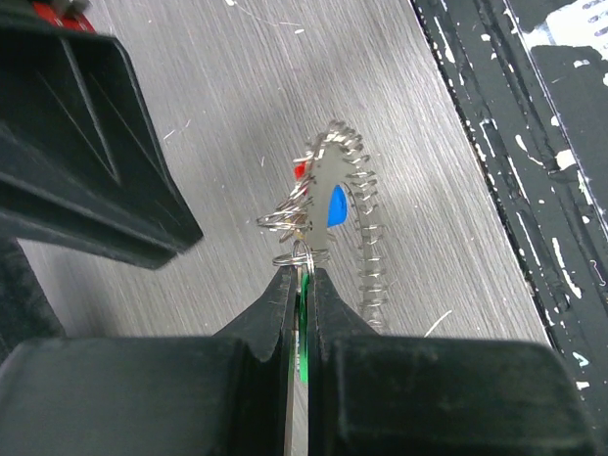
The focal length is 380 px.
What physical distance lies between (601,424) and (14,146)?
0.406m

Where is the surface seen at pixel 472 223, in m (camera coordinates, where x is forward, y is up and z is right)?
(0.318, 0.004, 0.140)

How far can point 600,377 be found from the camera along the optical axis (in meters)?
0.295

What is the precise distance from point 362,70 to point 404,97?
45 mm

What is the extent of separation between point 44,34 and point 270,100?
0.884 ft

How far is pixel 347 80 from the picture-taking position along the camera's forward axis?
13.58 inches

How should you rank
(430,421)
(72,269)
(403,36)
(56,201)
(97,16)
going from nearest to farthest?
(430,421) → (56,201) → (403,36) → (97,16) → (72,269)

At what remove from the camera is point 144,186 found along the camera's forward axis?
13.6cm

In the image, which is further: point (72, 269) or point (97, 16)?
point (72, 269)

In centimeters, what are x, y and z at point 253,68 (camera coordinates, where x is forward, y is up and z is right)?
(37.4, 15.5, -5.0)

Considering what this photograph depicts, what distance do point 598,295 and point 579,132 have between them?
125 millimetres

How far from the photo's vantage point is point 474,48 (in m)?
0.308

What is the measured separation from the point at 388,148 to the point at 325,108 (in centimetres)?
6.9

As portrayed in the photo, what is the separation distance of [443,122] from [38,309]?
0.401 metres

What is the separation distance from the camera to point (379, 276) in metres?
0.347

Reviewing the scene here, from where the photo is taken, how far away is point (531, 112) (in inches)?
11.76

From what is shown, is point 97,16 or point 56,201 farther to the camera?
point 97,16

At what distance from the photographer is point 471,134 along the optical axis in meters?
0.315

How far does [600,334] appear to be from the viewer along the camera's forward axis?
0.961 ft

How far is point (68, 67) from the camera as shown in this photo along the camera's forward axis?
0.119m

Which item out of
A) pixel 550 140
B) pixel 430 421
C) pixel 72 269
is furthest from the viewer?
pixel 72 269

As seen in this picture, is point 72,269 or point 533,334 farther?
point 72,269

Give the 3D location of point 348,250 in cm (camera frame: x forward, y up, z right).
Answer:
(35.5, -2.1, 4.1)
